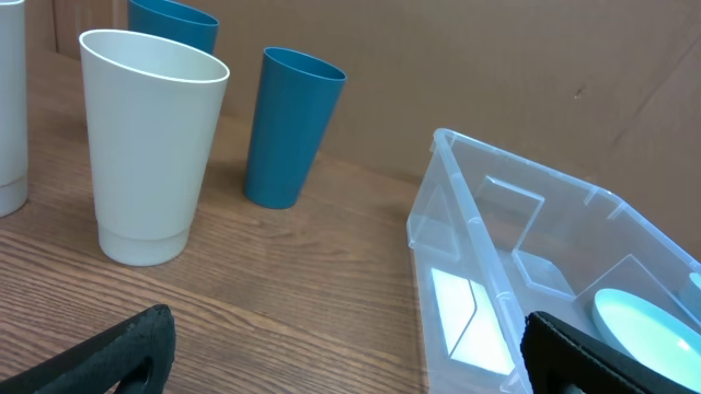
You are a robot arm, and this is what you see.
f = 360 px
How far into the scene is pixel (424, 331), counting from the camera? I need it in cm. 32.4 centimeters.
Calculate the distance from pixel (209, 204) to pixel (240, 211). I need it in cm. 3.4 centimeters.
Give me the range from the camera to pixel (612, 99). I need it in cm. 53.3 centimeters.
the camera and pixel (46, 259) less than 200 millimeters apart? No.
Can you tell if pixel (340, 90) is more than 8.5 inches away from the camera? Yes.
